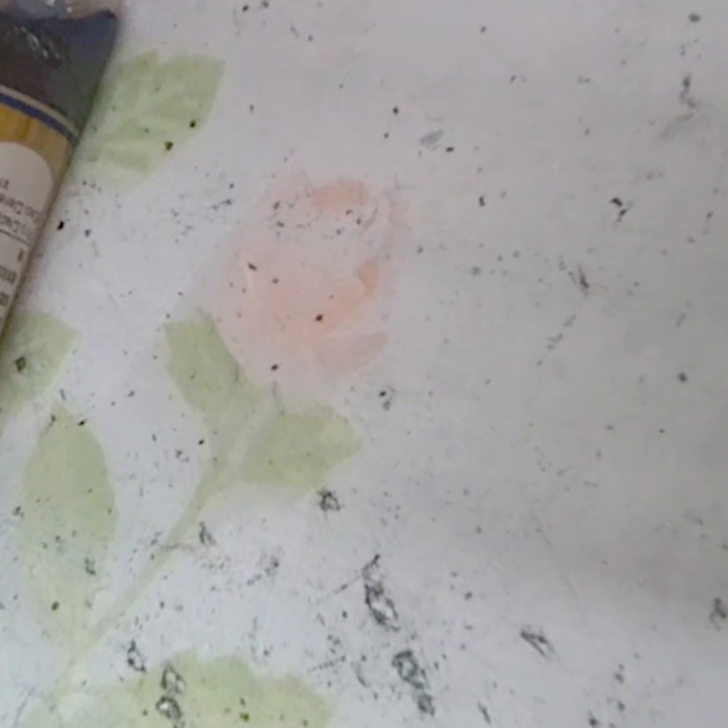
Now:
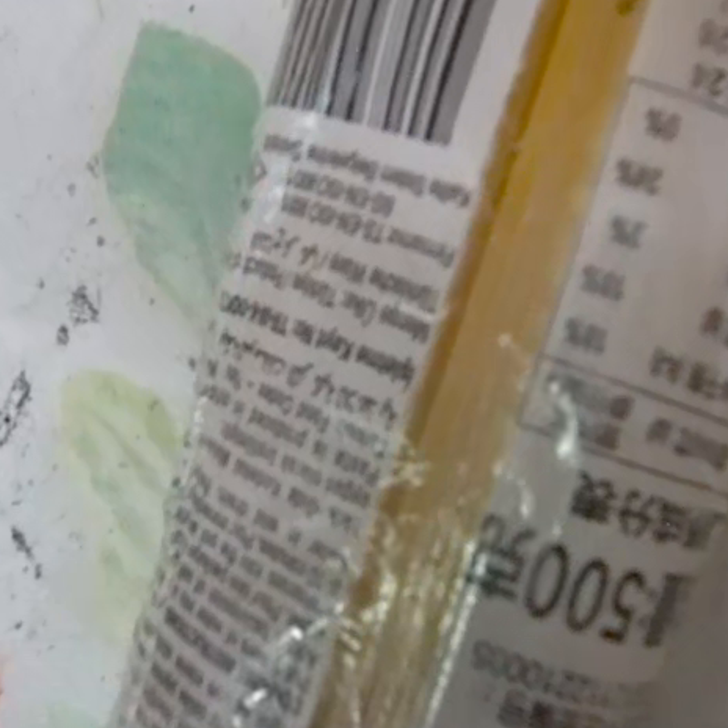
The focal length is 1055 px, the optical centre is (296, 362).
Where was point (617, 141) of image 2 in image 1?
out of view
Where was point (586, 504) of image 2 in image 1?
out of view
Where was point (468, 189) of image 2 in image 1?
out of view
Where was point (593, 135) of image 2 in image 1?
out of view
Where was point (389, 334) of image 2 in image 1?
out of view
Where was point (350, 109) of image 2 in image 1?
out of view
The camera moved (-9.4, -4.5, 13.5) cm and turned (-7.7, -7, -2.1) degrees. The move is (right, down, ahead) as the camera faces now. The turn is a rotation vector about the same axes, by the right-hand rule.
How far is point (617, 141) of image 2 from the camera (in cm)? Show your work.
In image 1: out of view, so can't triangulate
Depth ≈ 10.6 cm
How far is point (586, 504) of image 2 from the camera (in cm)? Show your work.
In image 1: out of view, so can't triangulate
Depth ≈ 10.8 cm
